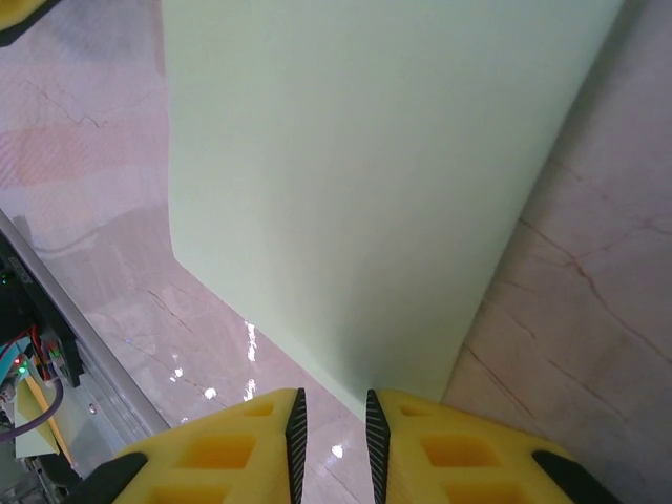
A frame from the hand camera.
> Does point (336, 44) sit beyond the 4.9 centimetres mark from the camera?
yep
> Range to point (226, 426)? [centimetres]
around 7.1 centimetres
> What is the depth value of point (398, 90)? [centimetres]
around 6.3 centimetres
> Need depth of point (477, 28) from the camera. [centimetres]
around 5.3 centimetres
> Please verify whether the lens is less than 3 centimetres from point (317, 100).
nope
